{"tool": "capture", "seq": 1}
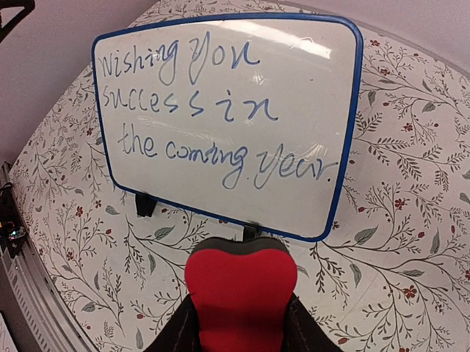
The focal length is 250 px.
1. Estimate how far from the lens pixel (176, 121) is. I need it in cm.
Approximately 24.7 centimetres.
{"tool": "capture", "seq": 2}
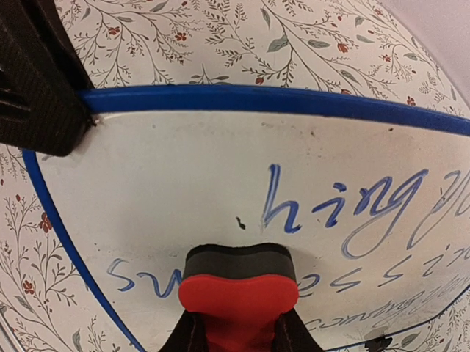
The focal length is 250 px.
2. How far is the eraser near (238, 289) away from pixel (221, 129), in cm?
Approximately 4.6 centimetres.
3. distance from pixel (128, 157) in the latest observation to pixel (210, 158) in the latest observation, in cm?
Approximately 2.2 centimetres.
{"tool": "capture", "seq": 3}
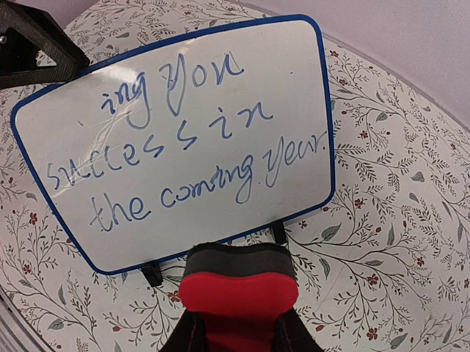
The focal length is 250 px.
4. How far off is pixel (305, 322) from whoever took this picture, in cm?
Approximately 25.6 centimetres.
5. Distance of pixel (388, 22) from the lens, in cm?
Approximately 35.2 centimetres.
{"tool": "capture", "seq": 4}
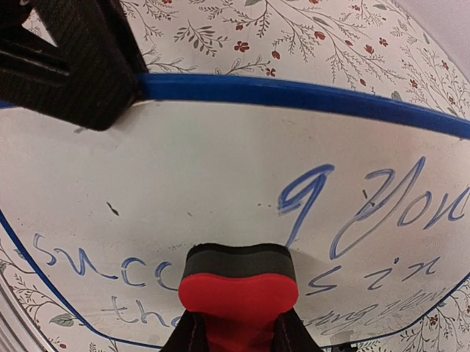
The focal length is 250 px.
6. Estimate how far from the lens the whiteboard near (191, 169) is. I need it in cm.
Approximately 6.5 centimetres.
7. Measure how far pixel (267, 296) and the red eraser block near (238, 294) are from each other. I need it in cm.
Approximately 0.9 centimetres.
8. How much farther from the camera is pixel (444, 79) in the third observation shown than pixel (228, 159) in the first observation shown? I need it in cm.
11.9 centimetres.
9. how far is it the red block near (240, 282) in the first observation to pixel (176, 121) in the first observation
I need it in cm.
Approximately 20.1 centimetres.
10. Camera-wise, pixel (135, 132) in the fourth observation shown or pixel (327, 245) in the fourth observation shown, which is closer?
Pixel (135, 132) in the fourth observation shown.
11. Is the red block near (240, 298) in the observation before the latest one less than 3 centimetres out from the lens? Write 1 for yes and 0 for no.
0
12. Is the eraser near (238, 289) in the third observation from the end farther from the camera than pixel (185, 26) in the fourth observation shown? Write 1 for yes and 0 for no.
0
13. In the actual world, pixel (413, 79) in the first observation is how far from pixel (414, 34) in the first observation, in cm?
Approximately 12.3 centimetres.
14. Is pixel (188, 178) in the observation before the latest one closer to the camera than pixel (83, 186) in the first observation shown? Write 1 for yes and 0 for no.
1
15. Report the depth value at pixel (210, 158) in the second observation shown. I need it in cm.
Approximately 6.4 centimetres.
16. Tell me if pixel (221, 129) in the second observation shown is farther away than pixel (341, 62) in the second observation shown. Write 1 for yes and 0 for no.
0
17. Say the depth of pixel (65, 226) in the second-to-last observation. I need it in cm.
Approximately 21.4 centimetres.
